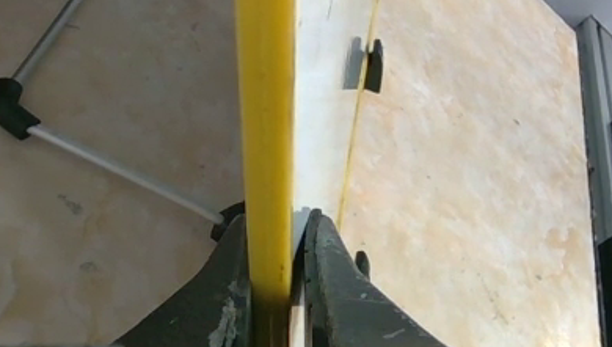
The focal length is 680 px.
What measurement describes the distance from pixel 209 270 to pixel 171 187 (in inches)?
6.95

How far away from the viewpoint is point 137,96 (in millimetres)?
302

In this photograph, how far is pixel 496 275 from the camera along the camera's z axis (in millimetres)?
409

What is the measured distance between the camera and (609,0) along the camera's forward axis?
2.692 feet

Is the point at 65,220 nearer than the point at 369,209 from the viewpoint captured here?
Yes

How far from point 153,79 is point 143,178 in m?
0.058

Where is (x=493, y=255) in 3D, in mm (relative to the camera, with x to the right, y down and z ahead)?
(113, 49, 417)

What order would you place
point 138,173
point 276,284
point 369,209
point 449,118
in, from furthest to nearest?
point 449,118 > point 369,209 > point 138,173 > point 276,284

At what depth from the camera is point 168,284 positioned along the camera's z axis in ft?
0.858

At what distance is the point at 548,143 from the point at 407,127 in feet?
0.608

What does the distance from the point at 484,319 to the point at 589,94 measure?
0.405 meters

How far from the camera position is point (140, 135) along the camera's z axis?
292 mm

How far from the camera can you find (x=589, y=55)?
0.762 metres

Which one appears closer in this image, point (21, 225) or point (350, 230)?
point (21, 225)

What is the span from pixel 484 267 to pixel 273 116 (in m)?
0.345

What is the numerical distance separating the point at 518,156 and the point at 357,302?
44.2cm

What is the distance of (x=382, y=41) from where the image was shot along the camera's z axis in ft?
1.572

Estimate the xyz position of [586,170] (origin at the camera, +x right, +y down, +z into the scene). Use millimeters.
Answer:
(238, -3, 585)

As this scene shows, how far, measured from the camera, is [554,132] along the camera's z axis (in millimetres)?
585

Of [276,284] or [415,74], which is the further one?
[415,74]

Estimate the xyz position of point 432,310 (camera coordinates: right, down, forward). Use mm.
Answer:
(64, 70, 354)

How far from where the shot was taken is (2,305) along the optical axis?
21.8 centimetres

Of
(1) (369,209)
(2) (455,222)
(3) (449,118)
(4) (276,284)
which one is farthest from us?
(3) (449,118)
